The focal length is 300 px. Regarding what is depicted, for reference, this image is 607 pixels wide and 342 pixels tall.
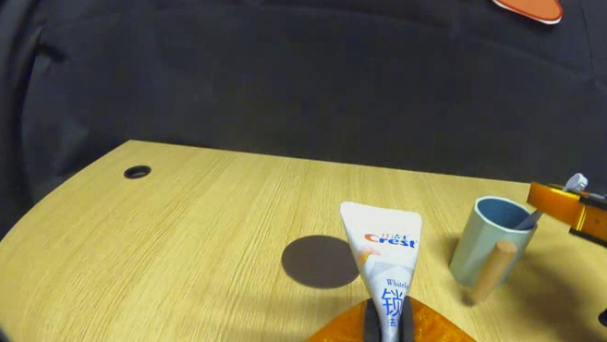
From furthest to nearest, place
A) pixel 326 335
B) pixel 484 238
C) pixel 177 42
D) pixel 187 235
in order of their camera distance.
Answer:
pixel 177 42 → pixel 187 235 → pixel 484 238 → pixel 326 335

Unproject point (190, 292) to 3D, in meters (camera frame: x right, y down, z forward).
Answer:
(-0.165, 0.179, 0.353)

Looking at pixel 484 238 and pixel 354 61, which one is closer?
pixel 484 238

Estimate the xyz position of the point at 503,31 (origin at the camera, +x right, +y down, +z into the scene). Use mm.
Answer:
(390, -344, 449)

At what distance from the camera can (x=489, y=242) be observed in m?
0.302

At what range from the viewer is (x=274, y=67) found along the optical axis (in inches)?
23.43

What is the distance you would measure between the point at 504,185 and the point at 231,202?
2.179ft

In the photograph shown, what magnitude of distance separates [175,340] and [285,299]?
0.534 ft

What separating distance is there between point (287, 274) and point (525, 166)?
679 millimetres

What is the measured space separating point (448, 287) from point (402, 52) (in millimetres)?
502

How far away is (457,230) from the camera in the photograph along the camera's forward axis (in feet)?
1.561

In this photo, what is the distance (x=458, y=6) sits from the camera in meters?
0.446

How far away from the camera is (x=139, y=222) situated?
1.491 ft

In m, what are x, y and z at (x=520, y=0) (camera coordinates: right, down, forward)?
(0.414, -0.423, 0.394)

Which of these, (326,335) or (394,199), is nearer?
(326,335)

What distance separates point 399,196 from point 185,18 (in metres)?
0.659

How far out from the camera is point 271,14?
20.77 inches

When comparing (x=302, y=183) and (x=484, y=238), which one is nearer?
(x=484, y=238)

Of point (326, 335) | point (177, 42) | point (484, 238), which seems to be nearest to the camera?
point (326, 335)

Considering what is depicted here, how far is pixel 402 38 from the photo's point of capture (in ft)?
1.682

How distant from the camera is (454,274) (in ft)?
1.213

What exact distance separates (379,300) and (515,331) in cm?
33.0

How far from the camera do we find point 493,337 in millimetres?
260
